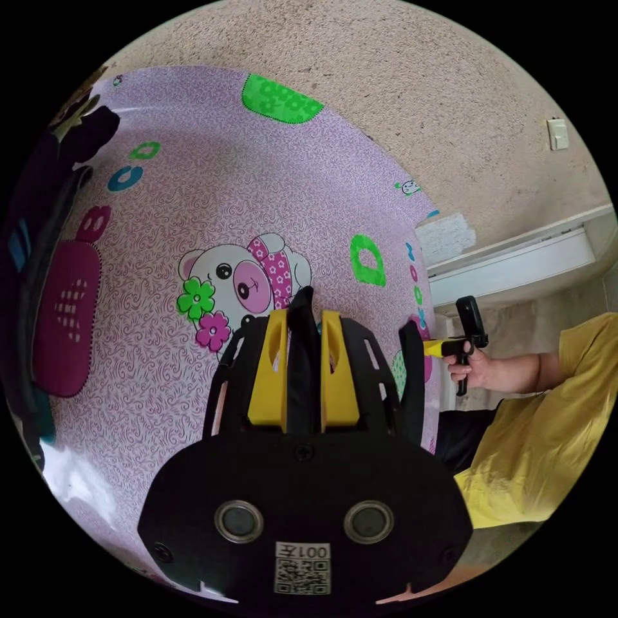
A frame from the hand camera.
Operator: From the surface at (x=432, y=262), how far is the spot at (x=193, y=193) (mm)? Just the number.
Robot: 736
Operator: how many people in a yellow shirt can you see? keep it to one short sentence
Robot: there is one person in a yellow shirt.
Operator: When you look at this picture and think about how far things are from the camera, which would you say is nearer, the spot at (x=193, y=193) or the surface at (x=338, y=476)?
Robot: surface at (x=338, y=476)
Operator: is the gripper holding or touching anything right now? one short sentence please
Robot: there's something thin and dark between the yellow fingers, but it's hard to tell if it's a held object or part of the gripper.
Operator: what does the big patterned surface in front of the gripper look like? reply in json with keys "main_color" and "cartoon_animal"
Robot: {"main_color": "light purple", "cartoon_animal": "bear"}
